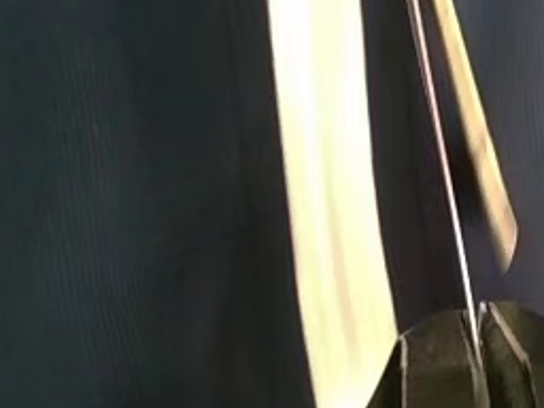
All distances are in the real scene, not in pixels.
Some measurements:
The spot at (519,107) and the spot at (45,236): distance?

About 0.058 m.

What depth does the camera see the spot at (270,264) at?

About 0.102 m.

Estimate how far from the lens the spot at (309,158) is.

About 0.104 m.

